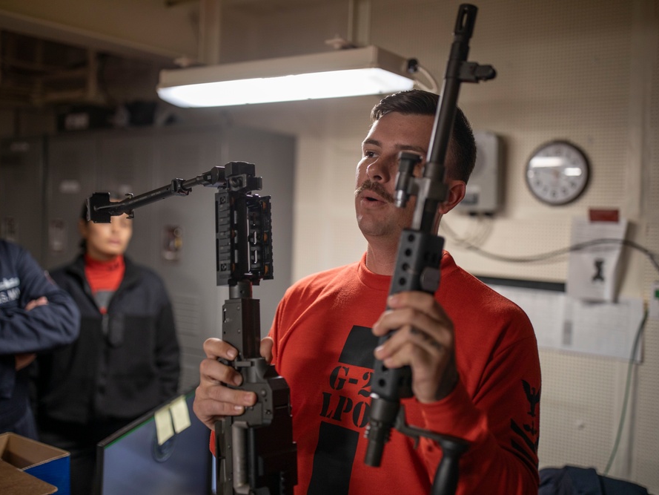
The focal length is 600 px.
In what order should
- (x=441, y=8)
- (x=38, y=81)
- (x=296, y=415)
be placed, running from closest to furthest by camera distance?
(x=296, y=415) → (x=441, y=8) → (x=38, y=81)

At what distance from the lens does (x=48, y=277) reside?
9.18 ft

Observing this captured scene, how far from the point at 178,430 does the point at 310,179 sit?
6.30ft

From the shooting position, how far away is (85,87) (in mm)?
4588

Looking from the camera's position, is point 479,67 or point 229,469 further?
point 229,469

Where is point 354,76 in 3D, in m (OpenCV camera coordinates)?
(0.08, -0.57, 2.00)

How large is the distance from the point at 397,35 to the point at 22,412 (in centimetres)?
265

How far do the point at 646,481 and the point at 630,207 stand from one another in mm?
1241

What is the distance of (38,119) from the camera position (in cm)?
542

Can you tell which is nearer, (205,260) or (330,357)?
(330,357)

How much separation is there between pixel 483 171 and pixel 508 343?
1897mm

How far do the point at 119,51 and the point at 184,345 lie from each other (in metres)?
1.71

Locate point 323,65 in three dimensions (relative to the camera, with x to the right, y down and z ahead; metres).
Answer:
(-0.02, -0.59, 1.93)

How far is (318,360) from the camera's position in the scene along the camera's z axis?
1.37 meters

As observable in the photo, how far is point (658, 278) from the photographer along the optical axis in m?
2.62

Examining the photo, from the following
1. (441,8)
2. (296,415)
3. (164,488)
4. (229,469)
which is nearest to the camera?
(229,469)

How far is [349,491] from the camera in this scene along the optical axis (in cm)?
123

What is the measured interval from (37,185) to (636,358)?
13.5ft

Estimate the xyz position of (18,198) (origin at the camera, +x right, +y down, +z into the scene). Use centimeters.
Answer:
(-239, -38, 465)

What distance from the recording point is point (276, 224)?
3.68 meters

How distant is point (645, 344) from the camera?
2.64 metres

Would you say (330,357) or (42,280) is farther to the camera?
(42,280)

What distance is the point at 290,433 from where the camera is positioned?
3.67ft
